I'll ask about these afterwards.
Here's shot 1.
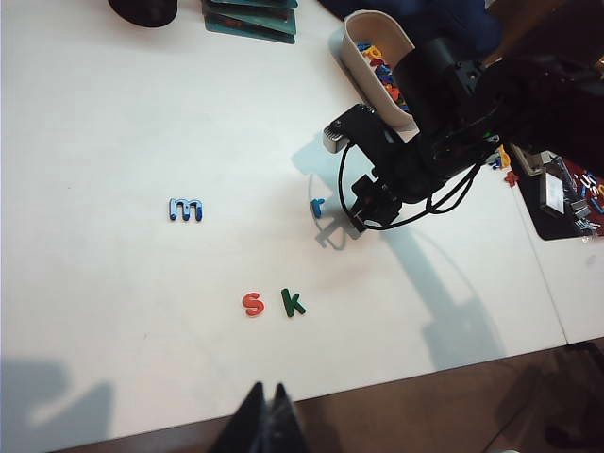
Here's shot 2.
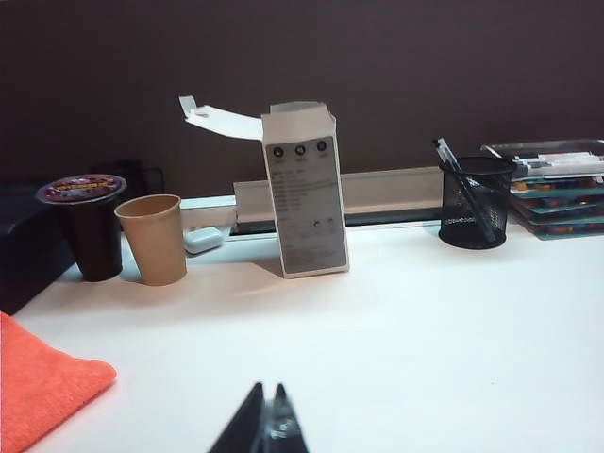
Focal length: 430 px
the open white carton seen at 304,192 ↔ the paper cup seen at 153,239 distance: 181 mm
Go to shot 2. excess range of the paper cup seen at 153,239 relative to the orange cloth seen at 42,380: 131 mm
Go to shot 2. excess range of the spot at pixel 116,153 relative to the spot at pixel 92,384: 365 mm
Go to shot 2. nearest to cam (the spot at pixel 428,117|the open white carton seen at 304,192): the open white carton seen at 304,192
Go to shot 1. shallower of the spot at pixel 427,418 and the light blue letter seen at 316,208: the light blue letter seen at 316,208
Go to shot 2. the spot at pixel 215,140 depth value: 709 mm
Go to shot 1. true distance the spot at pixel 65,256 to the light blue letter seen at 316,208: 277 mm
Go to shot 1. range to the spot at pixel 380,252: 556 mm
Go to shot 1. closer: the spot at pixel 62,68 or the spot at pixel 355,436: the spot at pixel 62,68
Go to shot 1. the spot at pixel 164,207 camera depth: 464 mm
